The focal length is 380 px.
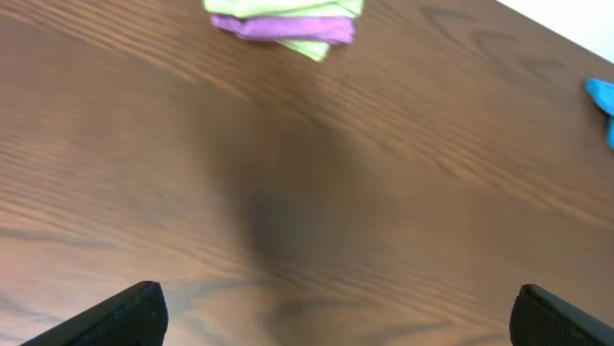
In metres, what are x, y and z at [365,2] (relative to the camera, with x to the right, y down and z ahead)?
(0.082, -0.239, 0.522)

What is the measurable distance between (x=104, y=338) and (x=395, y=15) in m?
0.553

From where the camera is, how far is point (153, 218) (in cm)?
36.4

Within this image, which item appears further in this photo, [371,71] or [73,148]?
[371,71]

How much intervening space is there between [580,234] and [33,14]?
725 mm

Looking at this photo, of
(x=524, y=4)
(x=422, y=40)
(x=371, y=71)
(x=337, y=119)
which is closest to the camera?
(x=337, y=119)

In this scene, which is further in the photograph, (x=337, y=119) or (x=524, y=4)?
(x=524, y=4)

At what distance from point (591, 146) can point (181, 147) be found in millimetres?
627

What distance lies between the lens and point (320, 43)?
45.0 cm

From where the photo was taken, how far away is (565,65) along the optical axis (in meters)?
0.628

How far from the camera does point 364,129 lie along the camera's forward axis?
0.461 meters

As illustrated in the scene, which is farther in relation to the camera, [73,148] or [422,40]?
[422,40]

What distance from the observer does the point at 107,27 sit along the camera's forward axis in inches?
15.85

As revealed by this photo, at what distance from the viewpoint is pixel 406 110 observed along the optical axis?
0.490 m

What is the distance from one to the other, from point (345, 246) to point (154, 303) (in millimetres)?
329

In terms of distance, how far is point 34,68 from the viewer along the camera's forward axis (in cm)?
37.1

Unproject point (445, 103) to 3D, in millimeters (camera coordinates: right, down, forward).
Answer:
(194, -98, 515)

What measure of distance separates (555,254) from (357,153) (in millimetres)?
318

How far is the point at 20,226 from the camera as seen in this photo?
33.2 cm

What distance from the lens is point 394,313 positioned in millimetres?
406

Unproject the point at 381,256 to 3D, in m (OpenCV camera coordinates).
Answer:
(0.084, 0.094, 0.420)

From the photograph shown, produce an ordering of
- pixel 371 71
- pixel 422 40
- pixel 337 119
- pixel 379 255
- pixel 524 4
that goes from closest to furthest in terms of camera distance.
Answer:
pixel 379 255
pixel 337 119
pixel 371 71
pixel 422 40
pixel 524 4

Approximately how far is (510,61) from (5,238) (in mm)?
674
